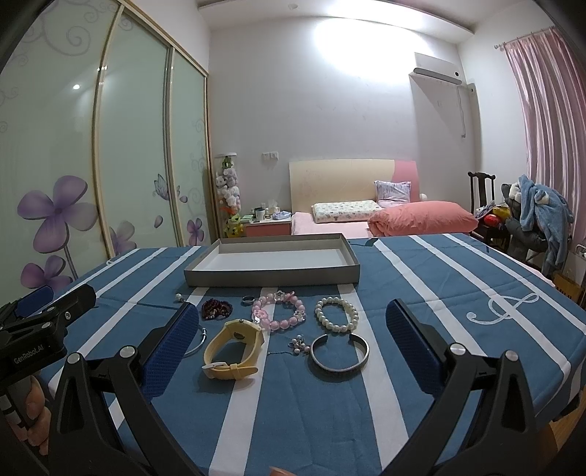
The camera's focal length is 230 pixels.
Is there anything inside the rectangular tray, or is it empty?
The tray looks empty.
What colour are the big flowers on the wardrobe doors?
Purple
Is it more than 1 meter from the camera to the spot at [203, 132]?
yes
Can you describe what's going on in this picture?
Several bracelets and other pieces of jewellery are laid out beside a shallow rectangular tray on a blue and white striped surface, with black gripper fingers reaching in from the sides. Behind them is a bedroom with a bed against the wall, tall wardrobe doors decorated with purple flowers, and a chair piled with clothes.
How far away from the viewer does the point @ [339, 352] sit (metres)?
0.23 meters
